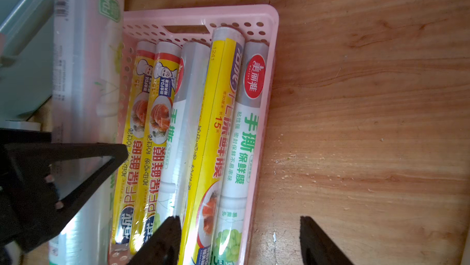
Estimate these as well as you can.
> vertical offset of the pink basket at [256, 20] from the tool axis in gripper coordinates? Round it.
Up 4 in.
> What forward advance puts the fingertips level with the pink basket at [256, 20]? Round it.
Around 6 in.
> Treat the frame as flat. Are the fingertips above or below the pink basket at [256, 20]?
Below.
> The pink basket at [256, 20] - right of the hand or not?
Yes.
